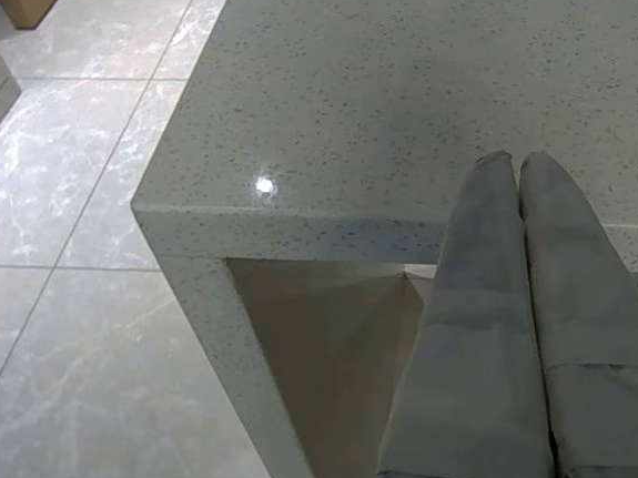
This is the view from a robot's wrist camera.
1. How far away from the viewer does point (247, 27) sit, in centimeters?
roughly 49.9 cm
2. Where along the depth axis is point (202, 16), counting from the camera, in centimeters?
roughly 208.2 cm
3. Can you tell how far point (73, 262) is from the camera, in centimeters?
roughly 155.2 cm
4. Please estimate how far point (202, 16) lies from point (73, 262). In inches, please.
roughly 34.3 in
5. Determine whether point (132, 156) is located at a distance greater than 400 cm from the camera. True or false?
false
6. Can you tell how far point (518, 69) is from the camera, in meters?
roughly 0.438 m
